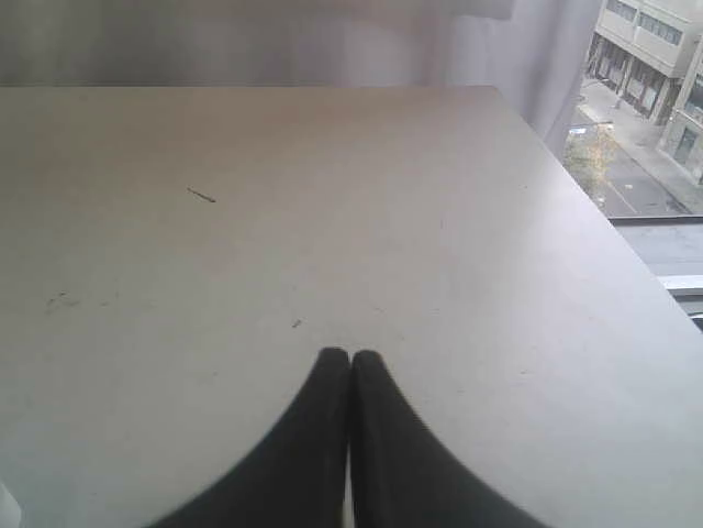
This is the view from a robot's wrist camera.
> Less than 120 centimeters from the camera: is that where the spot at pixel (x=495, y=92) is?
Yes
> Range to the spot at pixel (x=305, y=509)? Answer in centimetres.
Approximately 6.1 centimeters
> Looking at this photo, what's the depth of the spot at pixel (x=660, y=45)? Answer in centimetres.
Approximately 189.7 centimeters
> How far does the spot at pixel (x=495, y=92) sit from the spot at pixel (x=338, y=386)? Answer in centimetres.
Approximately 62.5 centimeters
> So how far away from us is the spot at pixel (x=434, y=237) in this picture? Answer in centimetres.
Approximately 42.1 centimeters
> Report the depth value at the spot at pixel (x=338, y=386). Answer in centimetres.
Approximately 9.7 centimeters
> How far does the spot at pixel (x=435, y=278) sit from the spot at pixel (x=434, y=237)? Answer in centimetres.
Approximately 5.0 centimeters
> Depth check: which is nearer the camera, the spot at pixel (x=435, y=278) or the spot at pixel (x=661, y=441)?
The spot at pixel (x=661, y=441)
